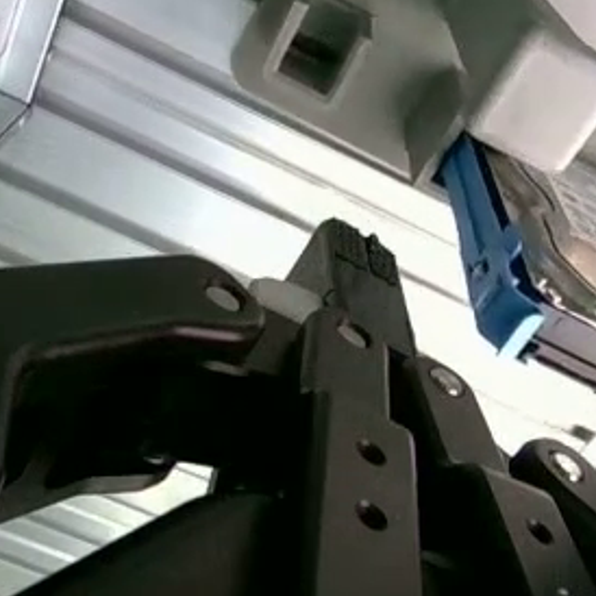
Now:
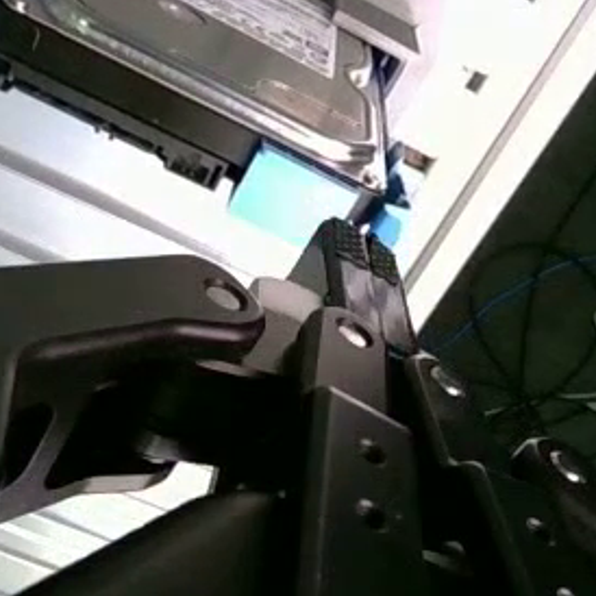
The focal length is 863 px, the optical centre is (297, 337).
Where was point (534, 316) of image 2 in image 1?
out of view
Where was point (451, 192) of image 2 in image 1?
out of view
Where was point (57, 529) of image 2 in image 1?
out of view
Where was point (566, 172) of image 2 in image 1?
out of view
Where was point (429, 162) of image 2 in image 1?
out of view
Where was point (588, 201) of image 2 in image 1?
out of view
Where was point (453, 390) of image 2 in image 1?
on the gripper
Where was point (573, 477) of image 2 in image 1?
on the gripper
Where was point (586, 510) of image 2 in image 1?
on the gripper
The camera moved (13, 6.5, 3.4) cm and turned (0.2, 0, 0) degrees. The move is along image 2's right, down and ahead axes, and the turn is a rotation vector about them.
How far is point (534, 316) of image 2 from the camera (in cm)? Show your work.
Match in image 1: out of view, so can't triangulate
Depth by eye ≈ 136.4 cm
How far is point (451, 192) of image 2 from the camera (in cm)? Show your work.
Match in image 1: out of view, so can't triangulate
Depth by eye ≈ 37.4 cm
